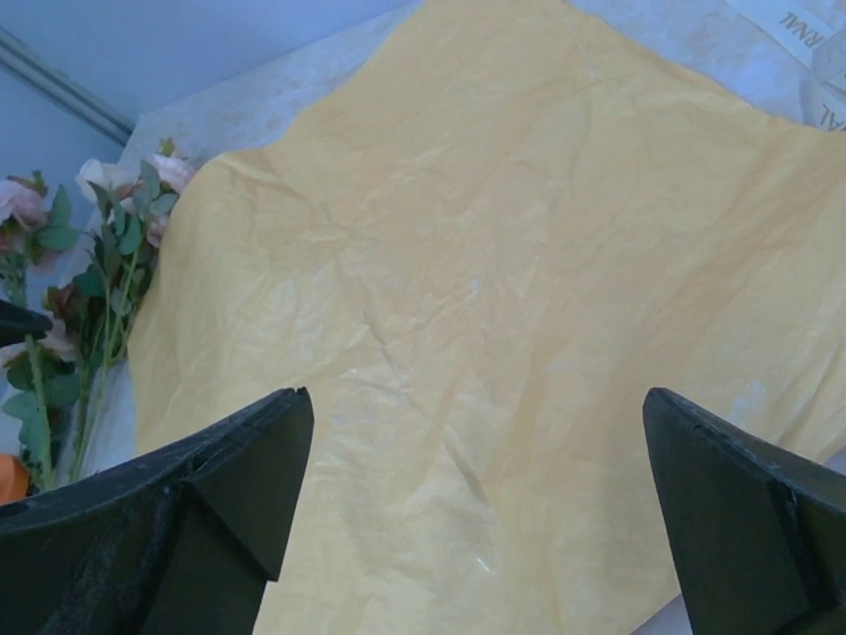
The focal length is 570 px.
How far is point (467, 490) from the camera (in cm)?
32.7
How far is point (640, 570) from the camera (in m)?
0.250
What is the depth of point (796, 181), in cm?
29.7
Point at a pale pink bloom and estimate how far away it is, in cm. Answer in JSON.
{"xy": [173, 168], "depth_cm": 57.1}
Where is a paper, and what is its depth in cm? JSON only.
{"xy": [528, 237], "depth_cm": 38.5}
